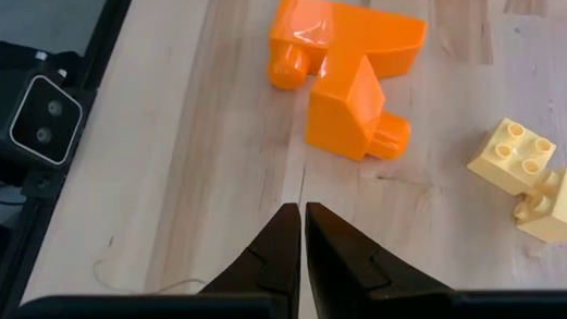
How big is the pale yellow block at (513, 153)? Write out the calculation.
Physical size ≈ 3.5 cm
Edge pixels: (495, 184), (528, 130)
Apparent size = √((528 − 495)² + (184 − 130)²) = 63 px
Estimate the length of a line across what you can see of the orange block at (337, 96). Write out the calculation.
Physical size ≈ 9.4 cm
Edge pixels: (329, 150), (352, 6)
Apparent size = √((352 − 329)² + (150 − 6)²) = 146 px
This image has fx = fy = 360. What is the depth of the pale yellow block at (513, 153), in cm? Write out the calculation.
Distance = focal length × physical size ÷ apparent size = 360 × 3.5 ÷ 63 = 20.0 cm
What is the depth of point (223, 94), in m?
0.24
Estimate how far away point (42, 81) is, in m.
0.20
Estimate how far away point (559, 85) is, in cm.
23.6
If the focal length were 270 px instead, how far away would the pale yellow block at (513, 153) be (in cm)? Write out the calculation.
Distance = focal length × physical size ÷ apparent size = 270 × 3.5 ÷ 63 = 15.0 cm
